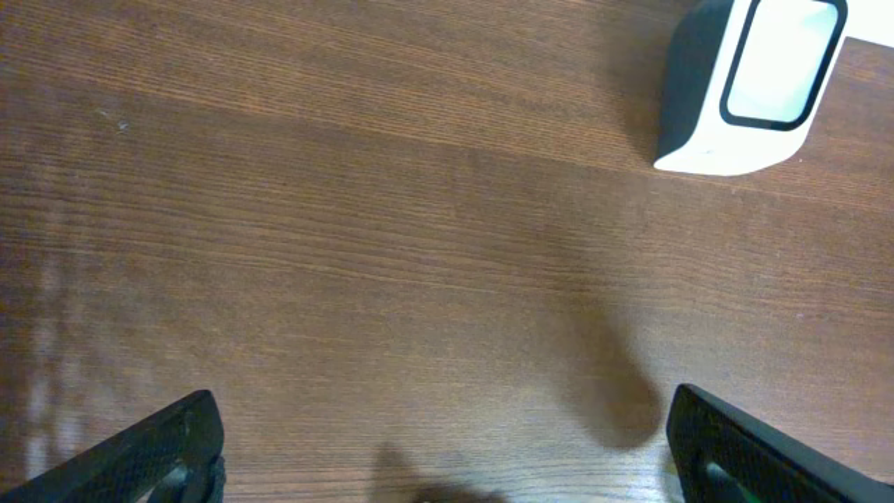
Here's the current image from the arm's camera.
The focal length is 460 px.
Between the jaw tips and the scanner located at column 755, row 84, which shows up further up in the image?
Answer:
the scanner located at column 755, row 84
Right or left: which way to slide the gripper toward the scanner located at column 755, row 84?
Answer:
right
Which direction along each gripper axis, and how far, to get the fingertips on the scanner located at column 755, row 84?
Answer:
right: 20.0 cm; up: 4.1 cm; forward: 24.2 cm
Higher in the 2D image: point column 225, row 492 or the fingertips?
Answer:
the fingertips
